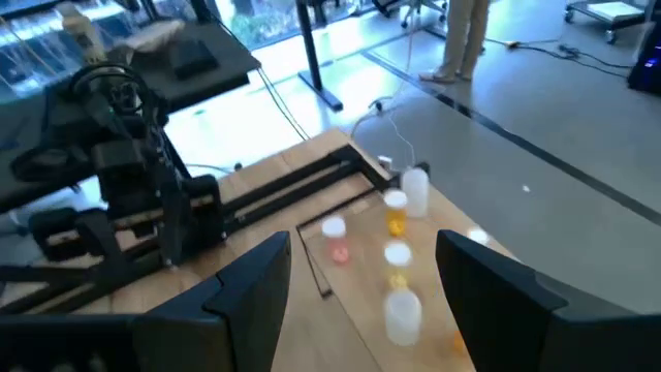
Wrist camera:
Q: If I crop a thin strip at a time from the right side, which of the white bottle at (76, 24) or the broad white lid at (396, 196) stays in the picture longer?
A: the white bottle
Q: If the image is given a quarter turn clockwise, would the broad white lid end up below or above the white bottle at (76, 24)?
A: below
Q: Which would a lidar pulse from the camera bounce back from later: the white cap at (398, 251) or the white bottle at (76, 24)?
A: the white bottle
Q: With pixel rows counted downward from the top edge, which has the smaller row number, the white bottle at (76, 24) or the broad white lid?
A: the white bottle
